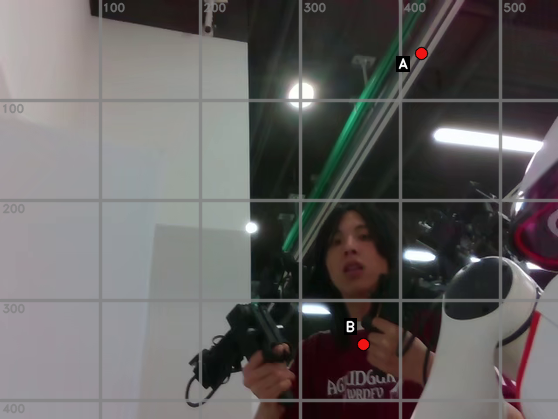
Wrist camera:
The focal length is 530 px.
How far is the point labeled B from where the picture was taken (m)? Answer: about 1.18 meters
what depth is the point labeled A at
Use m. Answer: about 2.92 meters
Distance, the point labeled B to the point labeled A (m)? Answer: about 2.18 meters
